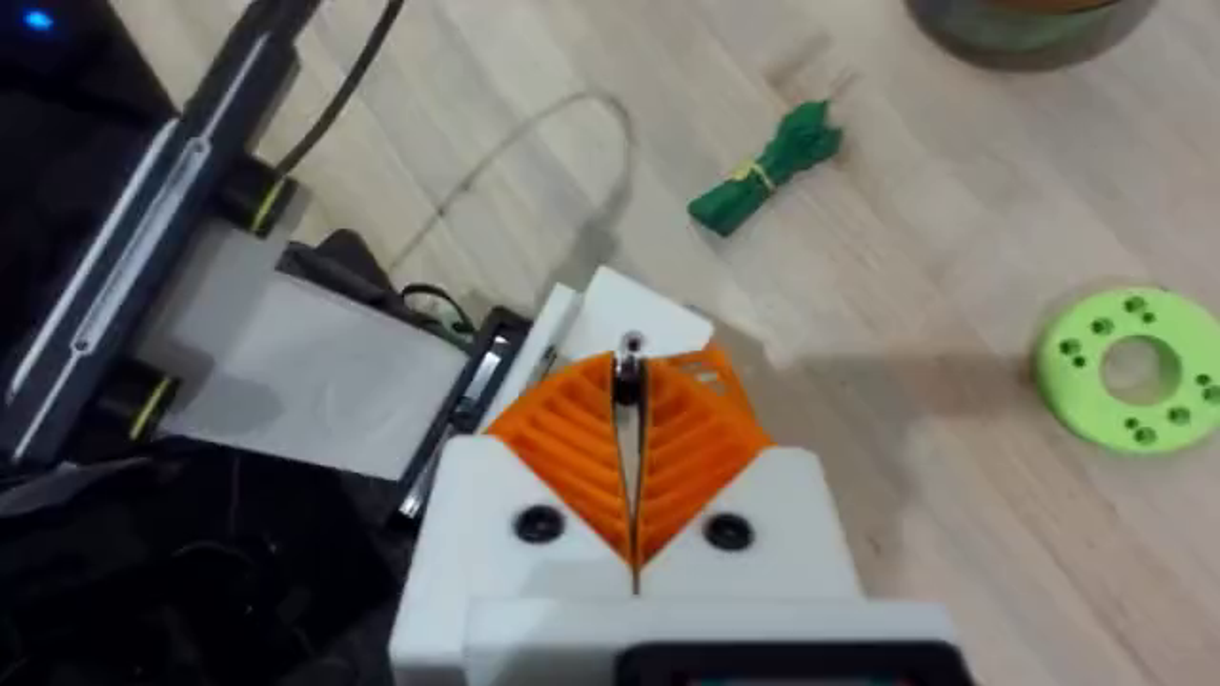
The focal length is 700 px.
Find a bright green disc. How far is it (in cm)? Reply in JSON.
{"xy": [1154, 315], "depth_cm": 36.5}
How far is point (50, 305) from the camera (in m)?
0.171
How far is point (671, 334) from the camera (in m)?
0.273
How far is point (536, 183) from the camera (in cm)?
47.5
